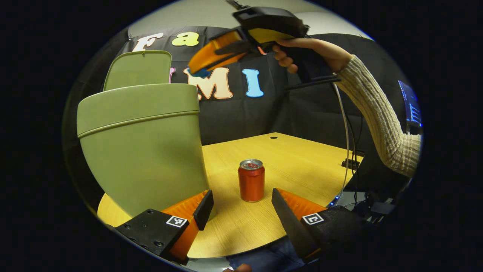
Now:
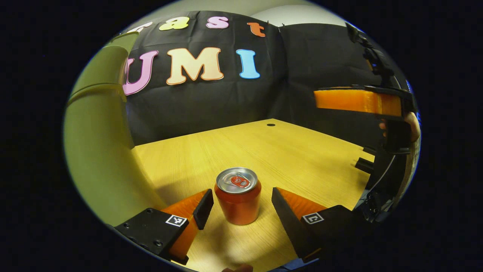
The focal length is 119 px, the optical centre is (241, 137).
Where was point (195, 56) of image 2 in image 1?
[208, 76]
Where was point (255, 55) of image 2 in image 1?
[259, 74]
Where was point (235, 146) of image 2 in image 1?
[244, 154]
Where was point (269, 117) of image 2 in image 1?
[272, 131]
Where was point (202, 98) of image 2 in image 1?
[215, 114]
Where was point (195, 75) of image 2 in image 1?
[208, 94]
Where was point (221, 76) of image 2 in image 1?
[230, 95]
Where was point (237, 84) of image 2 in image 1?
[244, 102]
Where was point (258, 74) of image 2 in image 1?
[262, 93]
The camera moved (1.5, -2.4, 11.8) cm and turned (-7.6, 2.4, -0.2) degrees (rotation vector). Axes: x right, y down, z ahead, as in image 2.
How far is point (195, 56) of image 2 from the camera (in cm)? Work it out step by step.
Match in image 1: (208, 76)
Lens distortion: too large to triangulate
Depth ≈ 52.2 cm
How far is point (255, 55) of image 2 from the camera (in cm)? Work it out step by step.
Match in image 1: (259, 74)
Lens distortion: too large to triangulate
Depth ≈ 66.0 cm
